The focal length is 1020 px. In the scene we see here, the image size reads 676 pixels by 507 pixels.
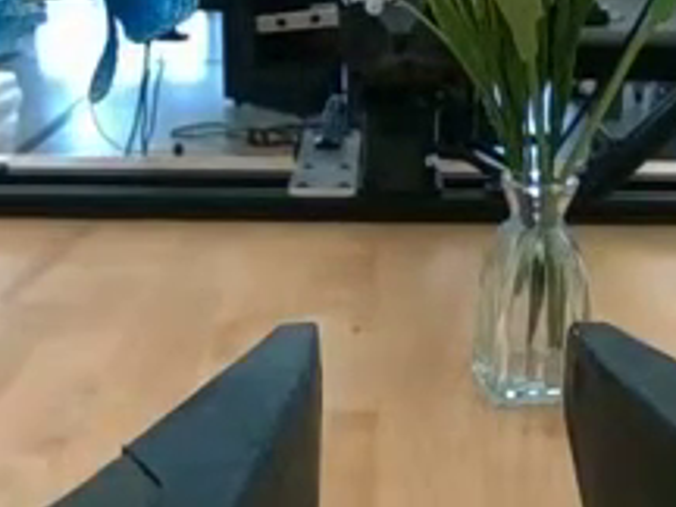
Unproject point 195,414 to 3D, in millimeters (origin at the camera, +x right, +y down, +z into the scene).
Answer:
(-12, 13, 83)

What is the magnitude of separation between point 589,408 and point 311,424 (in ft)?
0.096

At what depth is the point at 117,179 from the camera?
824mm

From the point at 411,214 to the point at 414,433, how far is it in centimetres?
30.9

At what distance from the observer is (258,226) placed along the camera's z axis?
75.7 centimetres

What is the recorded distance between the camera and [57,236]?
736 millimetres

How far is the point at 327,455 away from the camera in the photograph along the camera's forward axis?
46.2 cm

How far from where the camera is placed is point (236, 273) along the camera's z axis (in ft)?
2.194

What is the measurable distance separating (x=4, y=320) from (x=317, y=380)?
0.535 meters

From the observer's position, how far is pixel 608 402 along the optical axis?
9.5cm

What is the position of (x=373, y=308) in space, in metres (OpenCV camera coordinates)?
(0.022, 0.033, 0.618)

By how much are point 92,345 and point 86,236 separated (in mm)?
186

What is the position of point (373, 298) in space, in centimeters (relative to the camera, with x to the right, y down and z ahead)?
(2.2, 2.7, 62.8)

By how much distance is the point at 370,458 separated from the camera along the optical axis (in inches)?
18.07

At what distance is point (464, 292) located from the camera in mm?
638

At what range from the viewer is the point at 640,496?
88 millimetres
